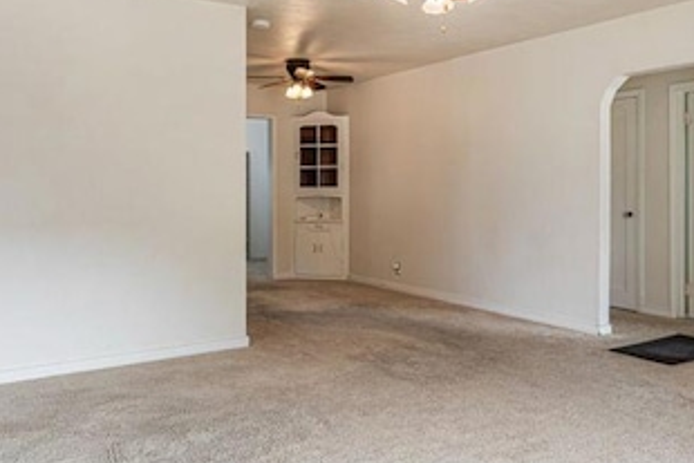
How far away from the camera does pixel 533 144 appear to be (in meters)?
5.63

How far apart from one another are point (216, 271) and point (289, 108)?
403 centimetres

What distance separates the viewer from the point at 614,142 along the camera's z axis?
251 inches

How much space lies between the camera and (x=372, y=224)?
25.3ft

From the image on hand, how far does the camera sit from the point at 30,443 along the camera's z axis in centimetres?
307

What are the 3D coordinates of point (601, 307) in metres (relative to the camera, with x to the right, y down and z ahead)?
(1.87, 0.55, 5.18)

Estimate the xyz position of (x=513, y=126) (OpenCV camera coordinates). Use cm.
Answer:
(139, -88, 579)

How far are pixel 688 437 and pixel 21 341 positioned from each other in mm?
3456

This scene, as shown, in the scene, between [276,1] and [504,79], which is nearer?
[276,1]

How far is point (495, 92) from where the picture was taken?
5.96 m

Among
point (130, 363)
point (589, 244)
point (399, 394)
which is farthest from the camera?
point (589, 244)

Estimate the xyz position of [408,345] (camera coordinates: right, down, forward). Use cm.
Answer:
(43, 77, 487)

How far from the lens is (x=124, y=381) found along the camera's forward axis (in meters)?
4.02

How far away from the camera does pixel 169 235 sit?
452cm

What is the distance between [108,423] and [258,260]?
670cm

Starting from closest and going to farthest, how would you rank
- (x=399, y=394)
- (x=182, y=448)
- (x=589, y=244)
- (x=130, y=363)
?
1. (x=182, y=448)
2. (x=399, y=394)
3. (x=130, y=363)
4. (x=589, y=244)

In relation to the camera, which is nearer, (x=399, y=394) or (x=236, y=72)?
(x=399, y=394)

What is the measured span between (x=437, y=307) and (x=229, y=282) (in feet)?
7.46

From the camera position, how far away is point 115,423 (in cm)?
332

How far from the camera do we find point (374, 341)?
5009 mm

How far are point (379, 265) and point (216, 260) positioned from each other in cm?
320

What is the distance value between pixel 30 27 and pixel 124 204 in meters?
1.13

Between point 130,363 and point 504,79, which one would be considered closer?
point 130,363
